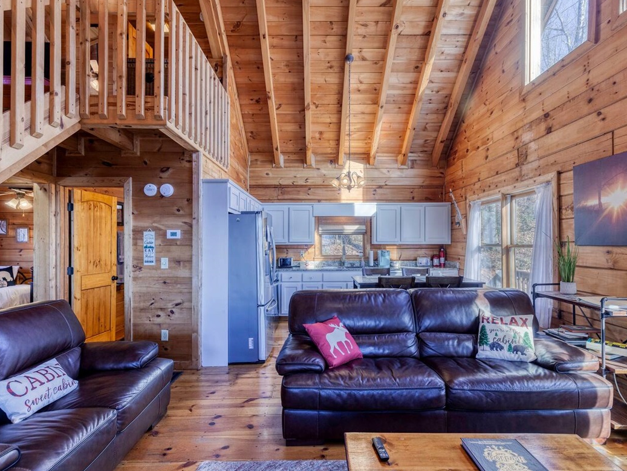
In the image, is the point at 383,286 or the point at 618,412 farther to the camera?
the point at 383,286

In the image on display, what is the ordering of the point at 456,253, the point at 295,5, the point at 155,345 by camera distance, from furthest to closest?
the point at 456,253 → the point at 295,5 → the point at 155,345

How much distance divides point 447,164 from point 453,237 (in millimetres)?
1449

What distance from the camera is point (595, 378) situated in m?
2.30

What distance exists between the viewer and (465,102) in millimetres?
5638

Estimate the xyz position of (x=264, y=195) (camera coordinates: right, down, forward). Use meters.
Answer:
(-0.96, -0.78, 6.68)

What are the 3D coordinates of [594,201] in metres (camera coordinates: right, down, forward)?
(2.51, -0.30, 2.99)

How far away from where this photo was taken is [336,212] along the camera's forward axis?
6.23m

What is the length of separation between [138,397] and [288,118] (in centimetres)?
493

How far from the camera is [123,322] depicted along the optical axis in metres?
5.36

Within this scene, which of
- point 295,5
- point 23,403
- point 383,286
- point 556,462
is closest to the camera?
point 556,462

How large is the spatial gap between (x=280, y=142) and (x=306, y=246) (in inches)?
79.9

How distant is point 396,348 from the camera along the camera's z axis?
9.33 feet

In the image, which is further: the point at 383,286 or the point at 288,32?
the point at 288,32

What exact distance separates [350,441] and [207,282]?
2686mm

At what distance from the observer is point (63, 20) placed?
3074mm

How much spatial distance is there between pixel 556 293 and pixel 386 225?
350cm

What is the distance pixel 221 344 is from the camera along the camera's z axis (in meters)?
3.88

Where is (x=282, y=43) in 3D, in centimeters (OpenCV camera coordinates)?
(-44, -279, 491)

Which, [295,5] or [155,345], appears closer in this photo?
[155,345]

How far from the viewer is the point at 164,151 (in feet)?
12.7

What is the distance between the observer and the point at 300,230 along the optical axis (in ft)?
20.7

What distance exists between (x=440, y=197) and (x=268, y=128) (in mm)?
3596
